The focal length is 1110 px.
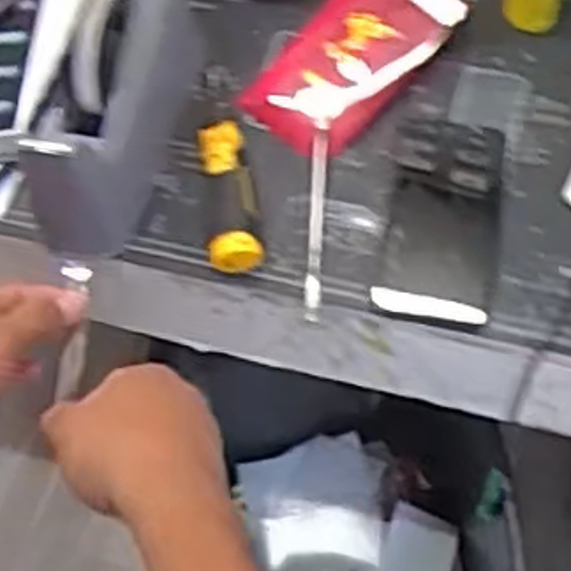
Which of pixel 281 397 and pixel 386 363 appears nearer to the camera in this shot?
pixel 386 363

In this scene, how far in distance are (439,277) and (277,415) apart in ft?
2.03

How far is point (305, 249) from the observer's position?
28.85 inches

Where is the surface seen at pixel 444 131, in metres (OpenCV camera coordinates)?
(0.167, -0.161, 1.144)

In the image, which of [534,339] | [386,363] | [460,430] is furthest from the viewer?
[460,430]

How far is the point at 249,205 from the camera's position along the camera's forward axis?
29.04 inches

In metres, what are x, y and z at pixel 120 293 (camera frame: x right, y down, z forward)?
(-0.113, 0.005, 0.784)

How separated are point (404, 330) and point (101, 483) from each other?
0.870 ft

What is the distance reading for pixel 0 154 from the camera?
2.521 feet

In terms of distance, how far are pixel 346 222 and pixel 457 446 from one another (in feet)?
1.96

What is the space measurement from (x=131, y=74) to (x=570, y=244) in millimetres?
321

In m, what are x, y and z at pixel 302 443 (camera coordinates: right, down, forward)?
(0.021, 0.185, 1.311)

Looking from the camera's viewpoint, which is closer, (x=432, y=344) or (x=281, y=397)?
(x=432, y=344)

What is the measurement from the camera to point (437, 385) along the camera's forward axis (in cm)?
76.9

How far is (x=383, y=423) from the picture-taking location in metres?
1.28

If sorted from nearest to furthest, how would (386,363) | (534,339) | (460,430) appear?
(534,339) < (386,363) < (460,430)

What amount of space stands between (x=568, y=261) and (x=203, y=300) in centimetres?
24.6

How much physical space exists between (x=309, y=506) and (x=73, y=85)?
27.12 inches

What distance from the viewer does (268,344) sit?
78.8 cm

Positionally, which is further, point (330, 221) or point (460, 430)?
point (460, 430)

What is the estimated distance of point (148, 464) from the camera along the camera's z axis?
51.0 centimetres

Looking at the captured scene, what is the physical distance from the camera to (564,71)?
2.532ft

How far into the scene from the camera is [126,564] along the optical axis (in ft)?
4.75
